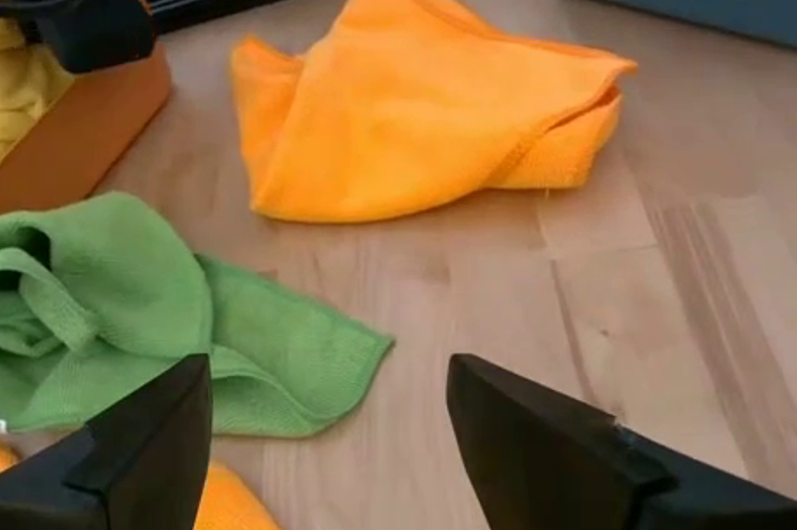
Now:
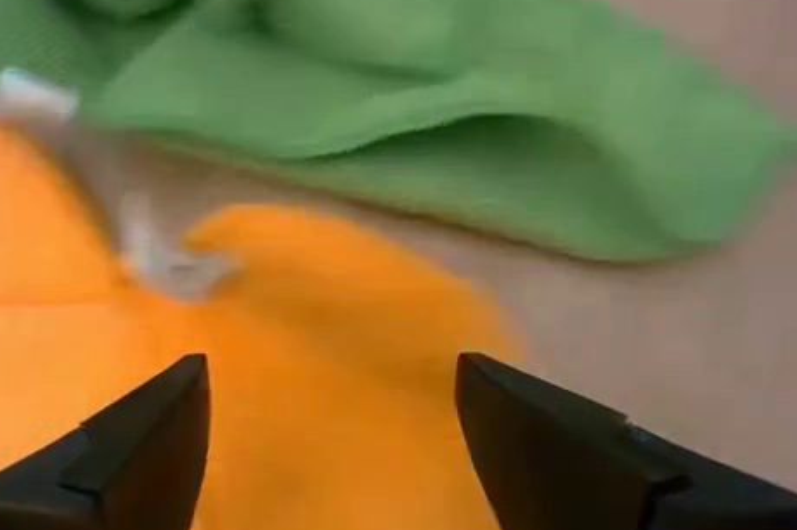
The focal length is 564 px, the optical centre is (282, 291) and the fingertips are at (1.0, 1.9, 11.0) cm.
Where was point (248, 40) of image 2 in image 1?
[102, 357]
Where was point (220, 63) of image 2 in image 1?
[87, 376]
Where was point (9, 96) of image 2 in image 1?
out of view
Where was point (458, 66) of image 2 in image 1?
[211, 348]
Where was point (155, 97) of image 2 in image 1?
[54, 405]
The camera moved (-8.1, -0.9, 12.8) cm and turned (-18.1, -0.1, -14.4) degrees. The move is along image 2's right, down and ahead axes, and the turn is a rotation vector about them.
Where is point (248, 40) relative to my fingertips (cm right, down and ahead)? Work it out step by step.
In image 1: (102, 357)
Lens distortion: small
With the camera's turn undone = (102, 357) rotated by (18.1, 0.1, 14.4) degrees = (110, 130)
Disparity in x = 110 − 248 = -138 px
Pixels from centre = 110 − 282 = -172 px
Depth = (focal length × move right − pixels from centre × move ahead) / disparity = (564 × (-8.1) − (-172) × 12.8) / (-138) = (-4568.4 − (-2201.6)) / (-138) = -2366.8 / (-138) = 17.2 cm
Right of the camera = (x − centre x) × depth / focal length = (248 − 282) × 17.2 / 564 = -1.0 cm
Down from the camera = (y − centre y) × depth / focal length = (40 − 291) × 17.2 / 564 = -7.7 cm
From the fingertips = (right, down, depth) − fingertips = (-1.0, -7.7, 17.2) − (1.0, 1.9, 11.0) = (-2.0, -9.6, 6.2) cm
Is that point where the fingertips would close? no
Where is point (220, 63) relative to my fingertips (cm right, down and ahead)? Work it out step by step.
In image 1: (87, 376)
Lens distortion: small
With the camera's turn undone = (87, 376) rotated by (18.1, 0.1, 14.4) degrees = (92, 146)
Disparity in x = 92 − 220 = -128 px
Pixels from centre = 92 − 282 = -190 px
Depth = (focal length × move right − pixels from centre × move ahead) / disparity = (564 × (-8.1) − (-190) × 12.8) / (-128) = (-4568.4 − (-2432)) / (-128) = -2136.4 / (-128) = 16.7 cm
Right of the camera = (x − centre x) × depth / focal length = (220 − 282) × 16.7 / 564 = -1.8 cm
Down from the camera = (y − centre y) × depth / focal length = (63 − 291) × 16.7 / 564 = -6.8 cm
From the fingertips = (right, down, depth) − fingertips = (-1.8, -6.8, 16.7) − (1.0, 1.9, 11.0) = (-2.8, -8.7, 5.7) cm
Is that point where the fingertips would close? no
